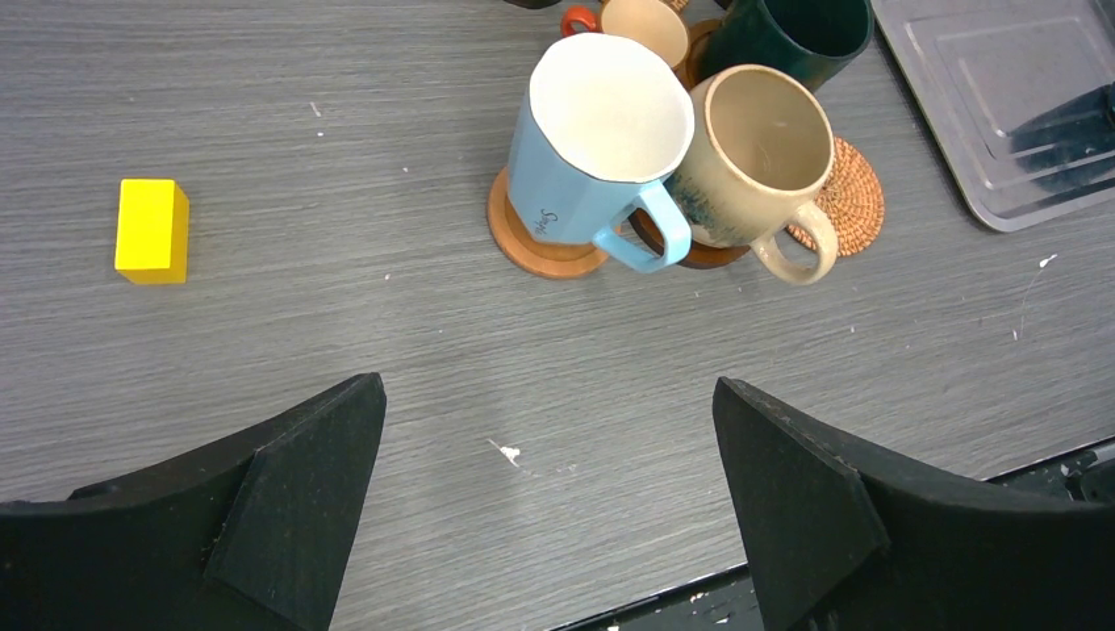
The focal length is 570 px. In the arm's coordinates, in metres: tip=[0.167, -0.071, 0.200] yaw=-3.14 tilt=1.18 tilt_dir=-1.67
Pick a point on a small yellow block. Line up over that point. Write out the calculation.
Small yellow block: at (153, 229)
Going straight down, the gripper lands at: (468, 440)
Error right in the picture ≈ -0.171 m
Error up in the picture ≈ 0.100 m
Picture right, in the arm's axes = (cos(yaw), sin(yaw)) = (cos(-3.14), sin(-3.14)) = (-1.000, -0.002)
Picture up, in the arm's axes = (-sin(yaw), cos(yaw)) = (0.002, -1.000)
Move = error right * picture right + error up * picture up = -0.171 * (-1.000, -0.002) + 0.100 * (0.002, -1.000) = (0.171, -0.100) m
Goal = tip + move = (0.167, -0.071) + (0.171, -0.100) = (0.338, -0.171) m
Distance to move = sqrt(0.171^2 + (-0.100)^2) = 0.198 m
Lined up before the move (within 0.02 m)? 0.198 >= 0.02, so no
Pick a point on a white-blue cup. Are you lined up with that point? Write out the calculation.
White-blue cup: at (605, 112)
Going straight down, the gripper lands at: (468, 440)
Error right in the picture ≈ 0.045 m
Error up in the picture ≈ 0.145 m
Picture right, in the arm's axes = (cos(yaw), sin(yaw)) = (cos(-3.14), sin(-3.14)) = (-1.000, -0.002)
Picture up, in the arm's axes = (-sin(yaw), cos(yaw)) = (0.002, -1.000)
Move = error right * picture right + error up * picture up = 0.045 * (-1.000, -0.002) + 0.145 * (0.002, -1.000) = (-0.045, -0.145) m
Goal = tip + move = (0.167, -0.071) + (-0.045, -0.145) = (0.122, -0.216) m
Distance to move = sqrt((-0.045)^2 + (-0.145)^2) = 0.152 m
Lined up (within 0.02 m)? 0.152 >= 0.02, so no
